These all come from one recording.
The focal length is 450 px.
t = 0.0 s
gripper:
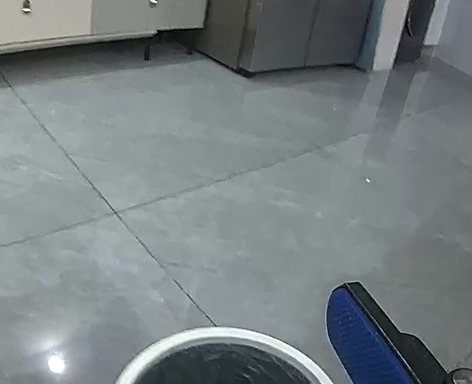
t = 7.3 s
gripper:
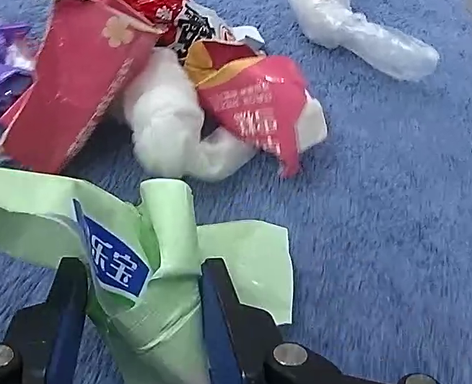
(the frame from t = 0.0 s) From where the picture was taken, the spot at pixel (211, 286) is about 3.0 feet away.
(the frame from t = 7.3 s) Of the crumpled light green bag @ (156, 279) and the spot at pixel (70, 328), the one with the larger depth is the crumpled light green bag @ (156, 279).
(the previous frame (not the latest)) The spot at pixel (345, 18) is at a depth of 7.2 feet.
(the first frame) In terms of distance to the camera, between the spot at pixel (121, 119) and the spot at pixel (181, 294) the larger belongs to the spot at pixel (121, 119).
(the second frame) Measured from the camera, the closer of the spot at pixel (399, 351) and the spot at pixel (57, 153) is the spot at pixel (399, 351).
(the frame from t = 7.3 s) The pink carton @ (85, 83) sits 0.5 feet from the camera.
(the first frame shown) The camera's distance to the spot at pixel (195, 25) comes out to 6.5 feet.
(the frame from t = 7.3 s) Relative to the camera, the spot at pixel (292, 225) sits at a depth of 0.5 feet.
